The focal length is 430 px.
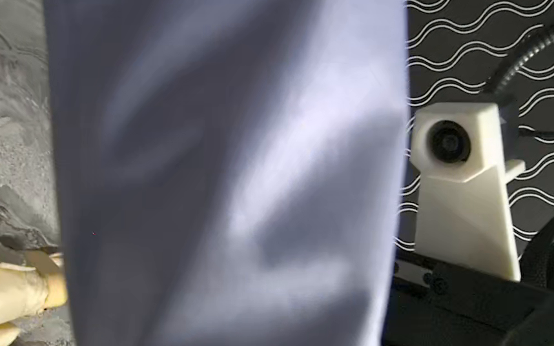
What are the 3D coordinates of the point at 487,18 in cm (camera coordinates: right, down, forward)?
(29.7, -20.6, 65.9)

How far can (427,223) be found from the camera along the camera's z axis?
251 millimetres

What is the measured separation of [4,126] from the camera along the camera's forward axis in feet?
1.152

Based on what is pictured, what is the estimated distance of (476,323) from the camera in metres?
0.218

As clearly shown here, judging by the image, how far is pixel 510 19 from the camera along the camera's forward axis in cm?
64.9

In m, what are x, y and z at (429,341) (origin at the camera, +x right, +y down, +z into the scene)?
(0.076, 0.081, 0.227)

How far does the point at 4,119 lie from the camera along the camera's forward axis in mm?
352

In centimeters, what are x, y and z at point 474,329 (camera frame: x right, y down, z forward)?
(9.4, 7.1, 21.8)

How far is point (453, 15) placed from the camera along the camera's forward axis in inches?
26.43

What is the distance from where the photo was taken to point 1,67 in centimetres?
35.8

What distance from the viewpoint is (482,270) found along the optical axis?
23.5 cm

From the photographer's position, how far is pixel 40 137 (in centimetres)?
38.8

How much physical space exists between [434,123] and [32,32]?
36.9 centimetres
